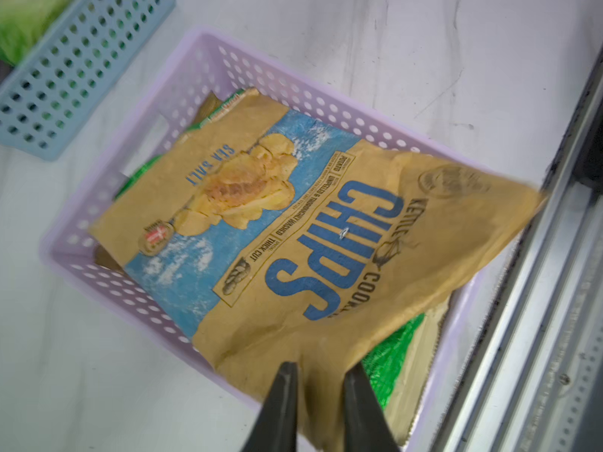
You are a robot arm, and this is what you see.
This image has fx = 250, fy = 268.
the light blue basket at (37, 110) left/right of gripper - left
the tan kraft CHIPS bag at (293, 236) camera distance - 184 millimetres
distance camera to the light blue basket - 280 millimetres
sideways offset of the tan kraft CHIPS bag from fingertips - 8 millimetres left
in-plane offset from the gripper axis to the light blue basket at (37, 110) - 295 millimetres left; 69 millimetres up
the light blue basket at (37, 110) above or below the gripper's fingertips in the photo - above
